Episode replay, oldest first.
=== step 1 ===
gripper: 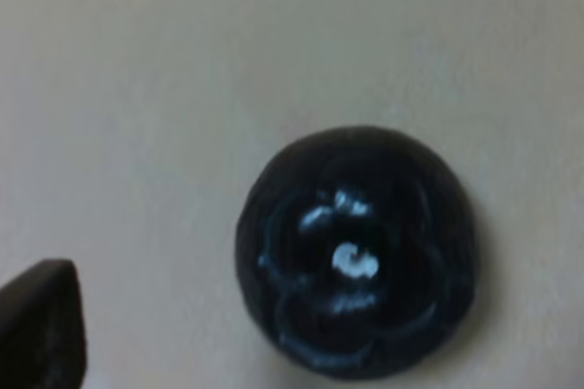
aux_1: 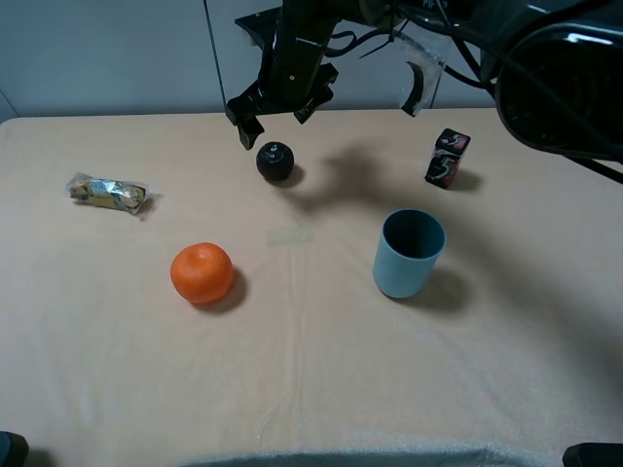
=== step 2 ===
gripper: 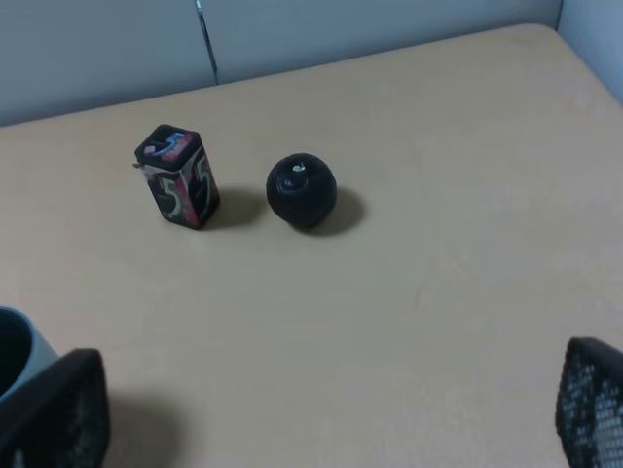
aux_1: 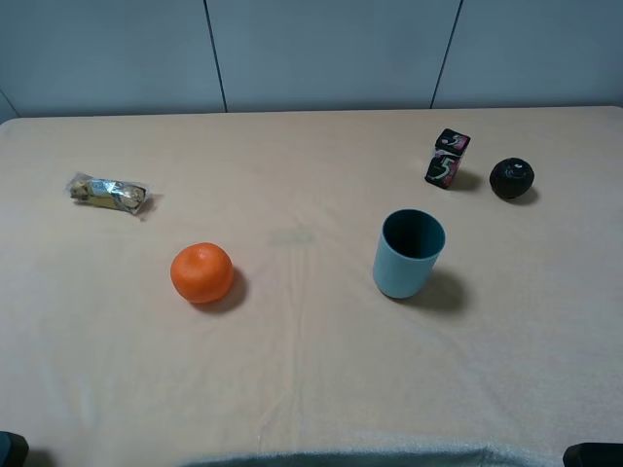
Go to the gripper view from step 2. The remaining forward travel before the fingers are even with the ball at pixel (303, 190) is fourteen inches.
